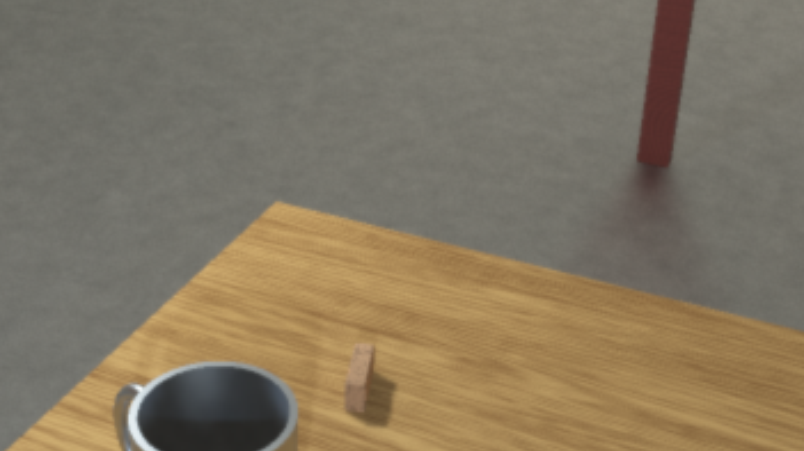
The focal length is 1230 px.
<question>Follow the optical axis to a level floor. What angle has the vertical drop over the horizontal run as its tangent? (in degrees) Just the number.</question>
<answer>30</answer>
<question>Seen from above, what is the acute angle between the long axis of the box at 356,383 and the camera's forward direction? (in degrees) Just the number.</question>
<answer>5</answer>
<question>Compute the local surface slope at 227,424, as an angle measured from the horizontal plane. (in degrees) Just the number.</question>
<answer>88</answer>
